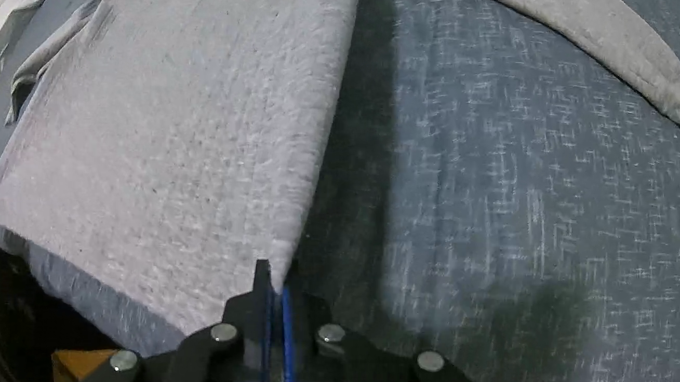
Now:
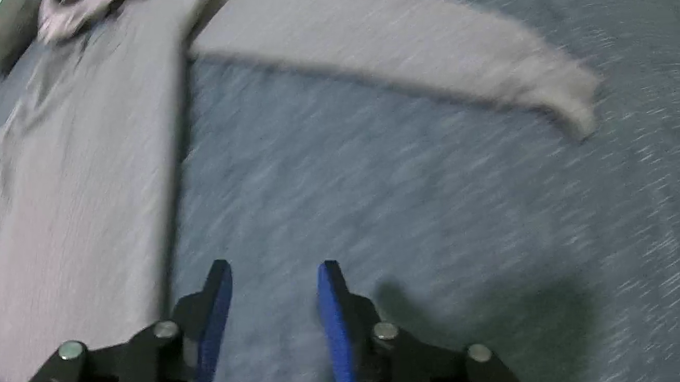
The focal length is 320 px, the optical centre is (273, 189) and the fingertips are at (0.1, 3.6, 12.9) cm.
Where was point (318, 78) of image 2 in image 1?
[524, 19]
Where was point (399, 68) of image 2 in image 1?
[594, 42]
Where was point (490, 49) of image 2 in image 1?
[654, 62]
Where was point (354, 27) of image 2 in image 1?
out of view
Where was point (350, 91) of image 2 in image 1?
[557, 41]
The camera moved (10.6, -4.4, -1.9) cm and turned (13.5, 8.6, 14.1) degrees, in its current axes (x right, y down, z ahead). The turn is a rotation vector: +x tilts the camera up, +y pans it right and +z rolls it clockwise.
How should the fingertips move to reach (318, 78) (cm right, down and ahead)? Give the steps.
In image 1: (524, 19)
Lens distortion: too large to triangulate
Estimated depth ≈ 25.4 cm
Right of the camera ≈ 3.7 cm
Down from the camera ≈ -9.3 cm
Offset = (right, down, depth) − fingertips = (3.7, -9.3, 25.4) − (0.1, 3.6, 12.9) = (3.6, -12.9, 12.5) cm
Between the fingers? no
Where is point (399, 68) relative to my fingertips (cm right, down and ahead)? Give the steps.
In image 1: (594, 42)
Lens distortion: too large to triangulate
Estimated depth ≈ 22.1 cm
Right of the camera ≈ 9.7 cm
Down from the camera ≈ -9.3 cm
Offset = (right, down, depth) − fingertips = (9.7, -9.3, 22.1) − (0.1, 3.6, 12.9) = (9.6, -12.9, 9.2) cm
Between the fingers? no
